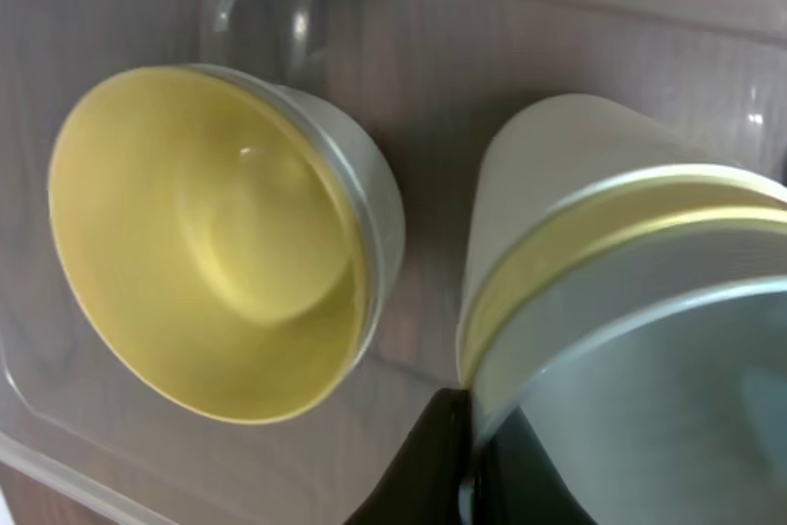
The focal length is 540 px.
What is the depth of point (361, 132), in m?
0.200
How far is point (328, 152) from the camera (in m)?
0.159
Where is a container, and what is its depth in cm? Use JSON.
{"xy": [433, 24], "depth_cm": 19.0}
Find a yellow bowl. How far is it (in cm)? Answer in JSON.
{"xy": [206, 233], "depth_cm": 22.5}
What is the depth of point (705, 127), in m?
0.172
